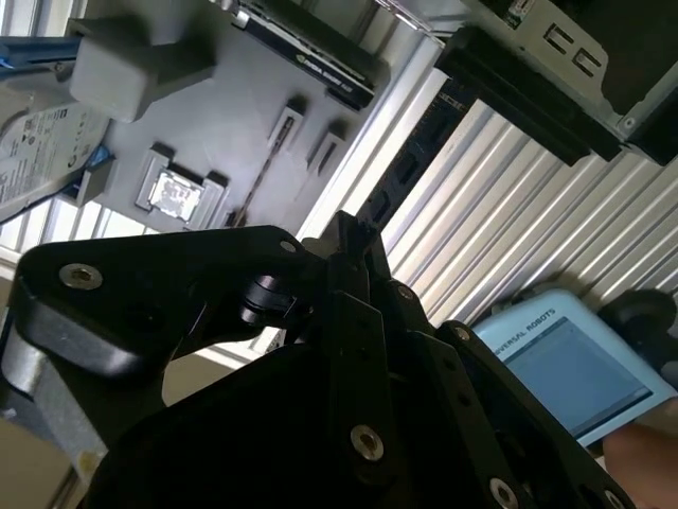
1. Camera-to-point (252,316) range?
4.0 inches
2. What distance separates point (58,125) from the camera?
9.9 inches
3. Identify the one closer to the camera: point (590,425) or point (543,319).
Point (543,319)
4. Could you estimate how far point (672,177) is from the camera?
14.2 inches
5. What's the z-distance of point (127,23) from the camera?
11.4 inches
